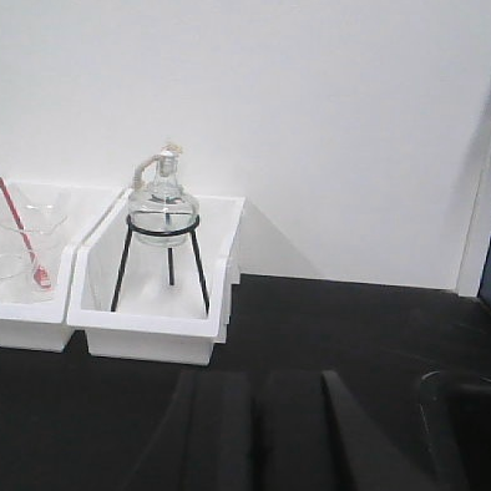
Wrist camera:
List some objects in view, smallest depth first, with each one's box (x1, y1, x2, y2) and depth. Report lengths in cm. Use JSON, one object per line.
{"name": "white plastic bin", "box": [67, 197, 244, 365], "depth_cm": 62.4}
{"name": "glass spirit burner", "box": [111, 143, 209, 313], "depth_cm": 66.3}

